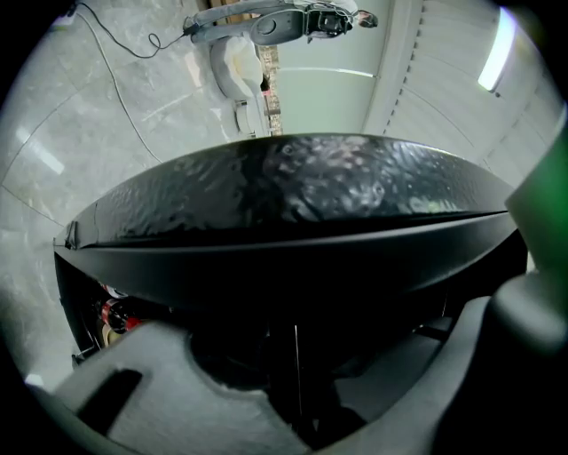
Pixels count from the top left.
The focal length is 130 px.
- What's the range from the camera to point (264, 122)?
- about 2.18 metres
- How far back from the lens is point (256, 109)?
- about 1.80 metres
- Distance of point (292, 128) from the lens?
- about 2.60 metres
